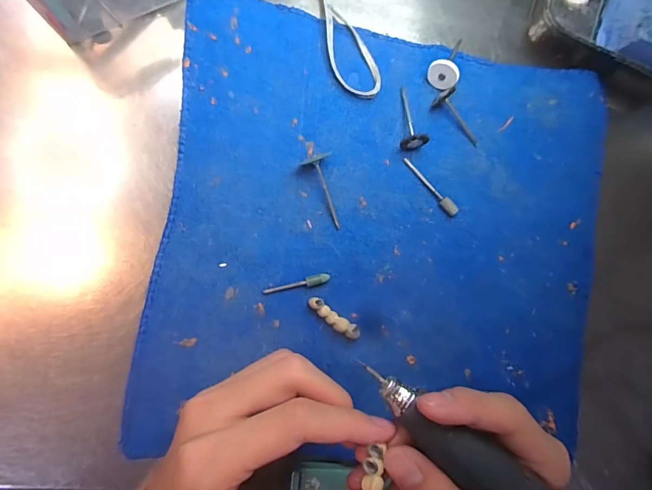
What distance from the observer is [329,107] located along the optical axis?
25.5 cm

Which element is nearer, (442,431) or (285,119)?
(442,431)

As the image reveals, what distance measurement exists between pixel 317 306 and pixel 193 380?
87 millimetres

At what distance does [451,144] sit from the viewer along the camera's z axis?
10.56 inches

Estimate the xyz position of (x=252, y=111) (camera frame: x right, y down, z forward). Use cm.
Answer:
(-4.6, -8.3, 24.6)

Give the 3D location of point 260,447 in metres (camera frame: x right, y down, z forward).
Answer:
(-0.028, 0.086, 0.169)

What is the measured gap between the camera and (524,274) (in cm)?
27.3

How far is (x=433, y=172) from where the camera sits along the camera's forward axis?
266 mm

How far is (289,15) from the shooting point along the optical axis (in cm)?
25.3

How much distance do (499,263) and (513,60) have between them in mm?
144

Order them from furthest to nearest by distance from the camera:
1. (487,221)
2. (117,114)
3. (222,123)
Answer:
(117,114)
(487,221)
(222,123)

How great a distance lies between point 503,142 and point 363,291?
0.14m

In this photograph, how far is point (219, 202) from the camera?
0.787 feet

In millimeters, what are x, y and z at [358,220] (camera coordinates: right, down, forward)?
(21, -16, 254)

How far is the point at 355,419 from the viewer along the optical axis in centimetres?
18.2

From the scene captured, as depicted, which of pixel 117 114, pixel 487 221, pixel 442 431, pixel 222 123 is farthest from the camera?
pixel 117 114

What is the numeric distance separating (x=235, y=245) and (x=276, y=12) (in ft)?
0.49

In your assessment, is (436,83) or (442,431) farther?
(436,83)

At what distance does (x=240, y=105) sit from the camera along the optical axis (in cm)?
24.5

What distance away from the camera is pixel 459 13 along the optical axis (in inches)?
11.03

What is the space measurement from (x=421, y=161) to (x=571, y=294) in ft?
0.46

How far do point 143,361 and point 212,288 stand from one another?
5.6cm

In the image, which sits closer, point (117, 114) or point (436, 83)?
point (436, 83)
